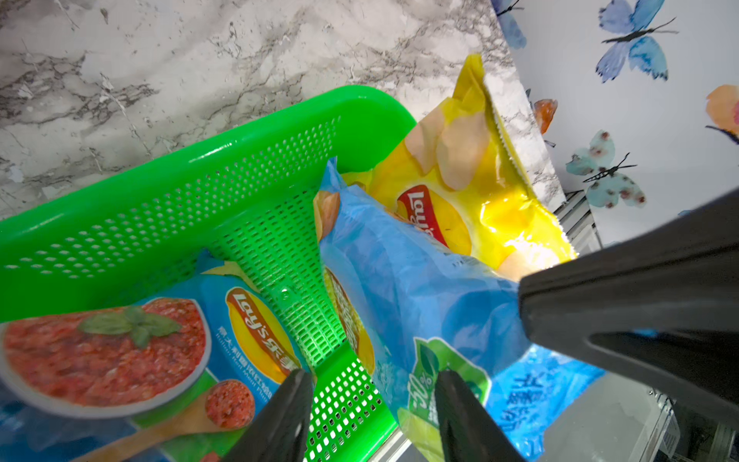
- How close are the fingertips to the glossy yellow chip bag at [459, 171], distance-wise?
Options: 109 mm | 50 mm
- 109 mm
- How far do the arm's fingertips sit from the bright green perforated plastic basket at [239, 141]?
Options: 182 mm | 292 mm | 467 mm | 114 mm
- 182 mm
